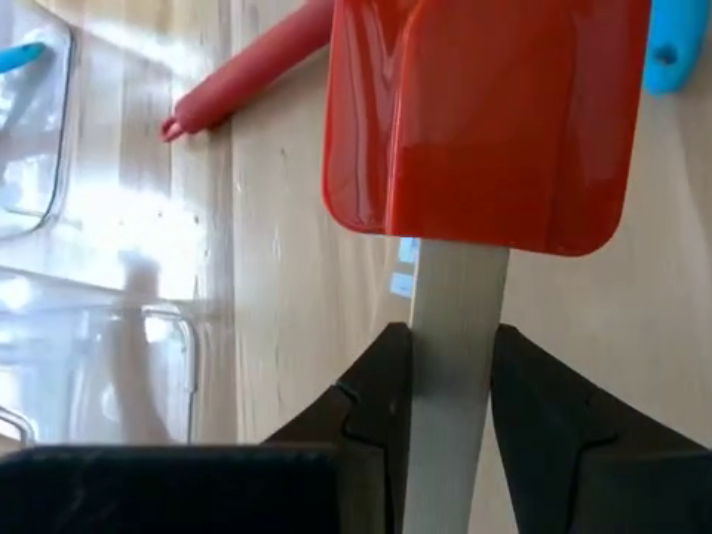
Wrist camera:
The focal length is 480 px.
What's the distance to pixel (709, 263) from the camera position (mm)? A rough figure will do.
125 millimetres

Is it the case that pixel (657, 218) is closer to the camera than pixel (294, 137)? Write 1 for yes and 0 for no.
1

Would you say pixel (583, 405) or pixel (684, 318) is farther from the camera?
Pixel (684, 318)

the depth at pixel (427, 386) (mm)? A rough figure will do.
99 millimetres

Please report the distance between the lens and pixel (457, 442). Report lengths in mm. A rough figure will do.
100 millimetres

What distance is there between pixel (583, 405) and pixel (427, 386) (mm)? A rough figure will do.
38 millimetres

